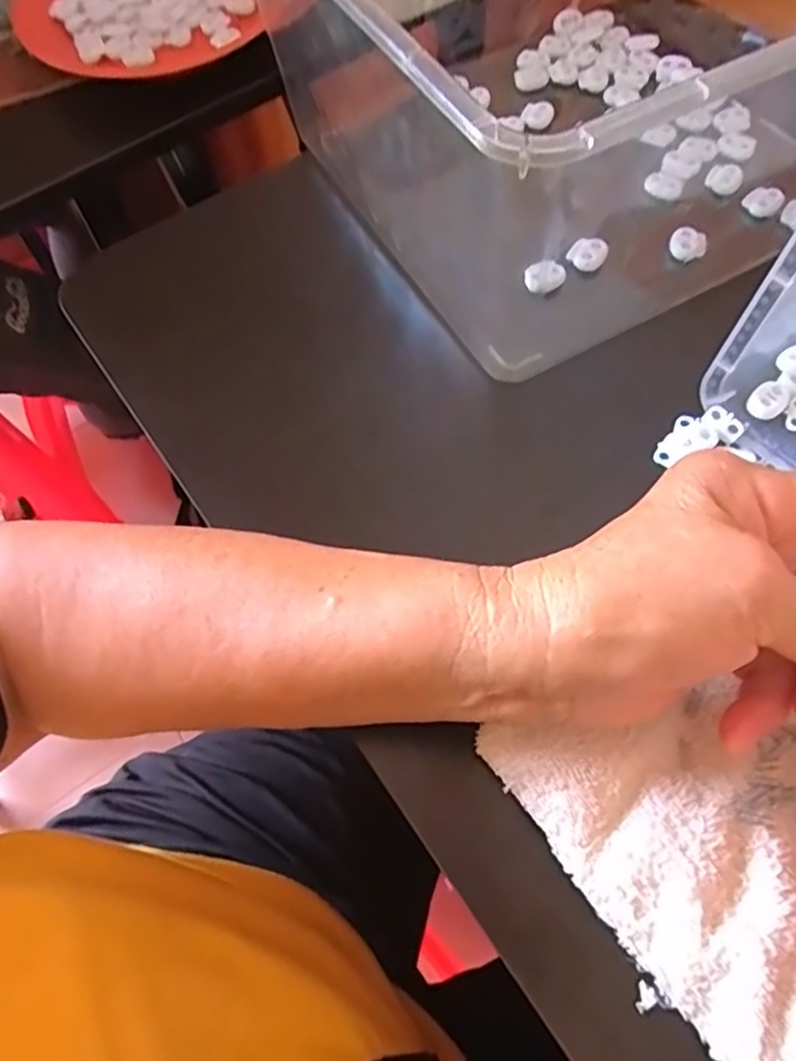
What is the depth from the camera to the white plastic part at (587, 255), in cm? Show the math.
Edges: (566, 255), (608, 255)
Real span parallel to the image plane ≈ 2.3 cm
Apparent span = 608 - 566 = 42 px
Focal length ≈ 680 px
Distance from the camera = focal length * real span / apparent span = 680 * 2.3 / 42 = 37.2 cm
